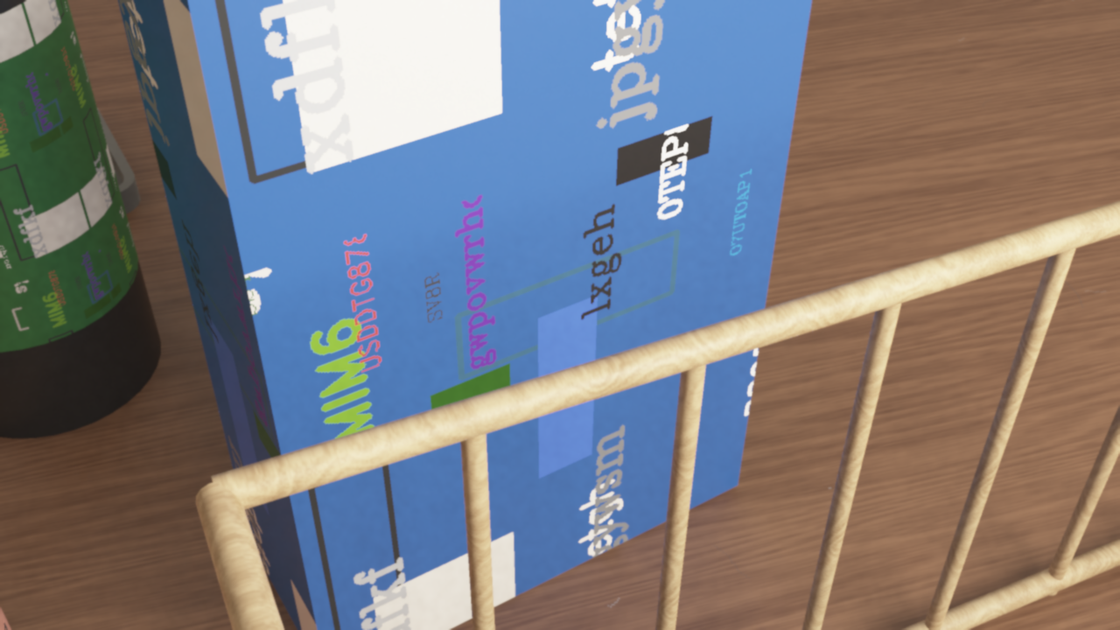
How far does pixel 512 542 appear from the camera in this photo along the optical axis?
0.35 meters

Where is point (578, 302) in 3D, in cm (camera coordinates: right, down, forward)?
(0.5, -0.3, 30.8)

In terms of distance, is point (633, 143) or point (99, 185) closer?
point (633, 143)

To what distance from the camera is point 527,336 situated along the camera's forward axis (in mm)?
305

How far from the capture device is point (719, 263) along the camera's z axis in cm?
33.1

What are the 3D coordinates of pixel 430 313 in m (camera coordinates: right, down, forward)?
(-0.030, 0.000, 0.283)

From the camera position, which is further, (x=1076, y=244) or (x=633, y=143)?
(x=633, y=143)

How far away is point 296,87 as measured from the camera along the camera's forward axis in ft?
0.75

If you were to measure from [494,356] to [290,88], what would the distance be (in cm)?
9.7

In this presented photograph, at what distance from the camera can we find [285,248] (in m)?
0.25

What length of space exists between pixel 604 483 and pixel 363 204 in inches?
5.52

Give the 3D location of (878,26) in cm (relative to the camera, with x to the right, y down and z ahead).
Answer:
(16.9, -15.3, 65.1)

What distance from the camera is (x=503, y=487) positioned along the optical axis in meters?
0.34

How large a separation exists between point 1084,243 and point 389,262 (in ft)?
0.49

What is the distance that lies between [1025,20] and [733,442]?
1.273 feet

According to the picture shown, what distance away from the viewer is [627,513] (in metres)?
0.38

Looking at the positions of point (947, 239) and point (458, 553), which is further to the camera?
point (947, 239)

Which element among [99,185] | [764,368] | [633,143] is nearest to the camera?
[633,143]

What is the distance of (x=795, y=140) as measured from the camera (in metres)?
0.57

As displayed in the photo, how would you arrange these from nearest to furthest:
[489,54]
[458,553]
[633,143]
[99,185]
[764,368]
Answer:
[489,54], [633,143], [458,553], [99,185], [764,368]

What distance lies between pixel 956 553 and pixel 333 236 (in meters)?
0.19

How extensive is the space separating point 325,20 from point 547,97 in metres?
0.06

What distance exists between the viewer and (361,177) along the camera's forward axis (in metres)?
0.25
